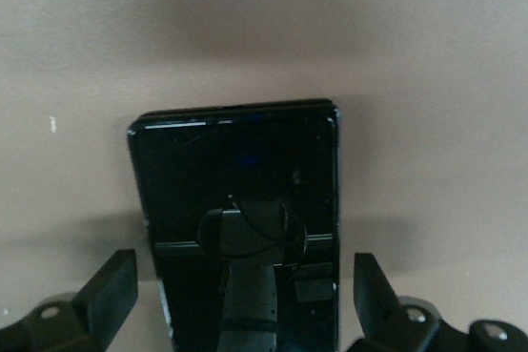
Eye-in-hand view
Query: Relative to the gripper's current aim, how far over and up or down is the black phone @ column 227, row 175? Answer in a sentence.
Result: Along its own axes, the gripper should go toward the black phone @ column 227, row 175 by 0.005 m to the left and 0.047 m up.
